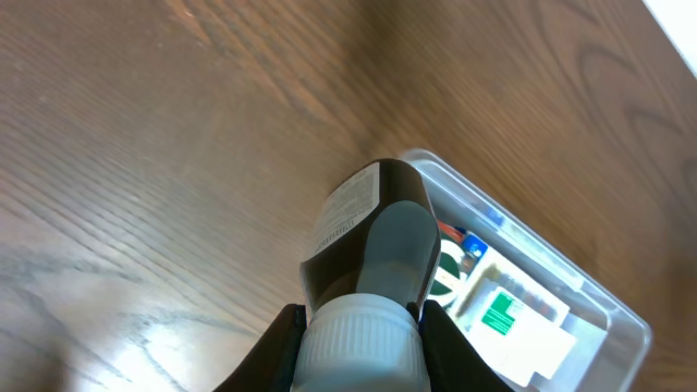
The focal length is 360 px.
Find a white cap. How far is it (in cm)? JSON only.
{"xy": [362, 354], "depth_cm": 6.8}
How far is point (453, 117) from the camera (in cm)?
34.6
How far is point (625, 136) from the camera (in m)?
0.423
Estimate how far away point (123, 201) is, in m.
0.267
